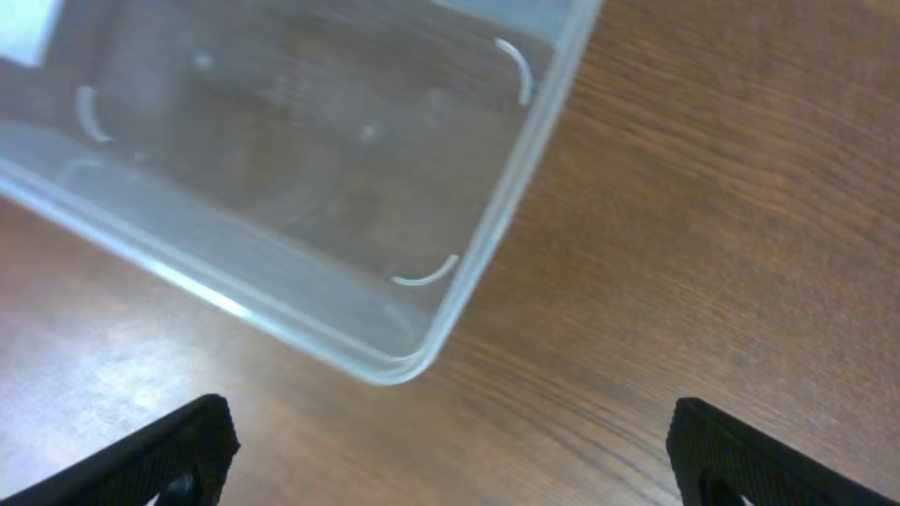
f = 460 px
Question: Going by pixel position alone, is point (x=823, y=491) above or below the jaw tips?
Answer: In the image, point (x=823, y=491) is below the jaw tips.

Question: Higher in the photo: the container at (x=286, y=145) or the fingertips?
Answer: The container at (x=286, y=145) is higher in the photo.

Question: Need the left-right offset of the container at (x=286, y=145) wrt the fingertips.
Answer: Maybe 3.9 inches to the left.

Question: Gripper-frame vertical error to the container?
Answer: 0.6 inches up in the tool frame.

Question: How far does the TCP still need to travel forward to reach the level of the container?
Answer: That'd be 8.2 inches.

